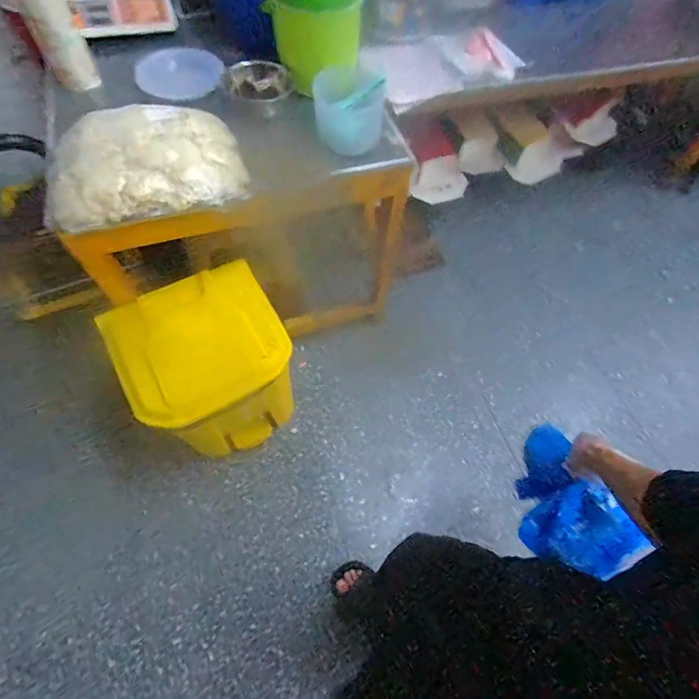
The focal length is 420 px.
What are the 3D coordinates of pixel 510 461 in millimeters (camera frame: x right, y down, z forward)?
(494, 341, 1288)

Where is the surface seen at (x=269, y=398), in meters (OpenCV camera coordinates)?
(-0.274, 0.167, 1.499)

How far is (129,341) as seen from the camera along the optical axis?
106.7 centimetres

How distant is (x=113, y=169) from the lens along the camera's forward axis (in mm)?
814

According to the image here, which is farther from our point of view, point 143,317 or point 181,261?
point 181,261

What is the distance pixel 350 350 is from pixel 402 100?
0.972 metres

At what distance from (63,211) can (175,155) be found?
0.798ft

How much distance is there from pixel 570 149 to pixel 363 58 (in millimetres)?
1047

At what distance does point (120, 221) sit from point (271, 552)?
106.3cm

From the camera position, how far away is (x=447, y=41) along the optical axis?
1.349 meters

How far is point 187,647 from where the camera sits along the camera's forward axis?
4.197 feet

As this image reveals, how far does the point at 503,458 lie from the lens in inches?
51.32

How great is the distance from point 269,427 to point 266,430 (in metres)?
0.013

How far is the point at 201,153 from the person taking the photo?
87.6cm

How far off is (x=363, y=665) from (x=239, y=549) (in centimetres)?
59.6

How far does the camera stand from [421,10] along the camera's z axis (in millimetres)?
1346

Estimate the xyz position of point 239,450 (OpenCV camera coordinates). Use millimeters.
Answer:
(-366, 337, 1472)

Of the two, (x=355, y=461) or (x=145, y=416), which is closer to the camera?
(x=145, y=416)

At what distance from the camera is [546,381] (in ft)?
3.733

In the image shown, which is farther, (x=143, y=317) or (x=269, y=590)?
(x=269, y=590)

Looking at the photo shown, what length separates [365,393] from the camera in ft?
4.990
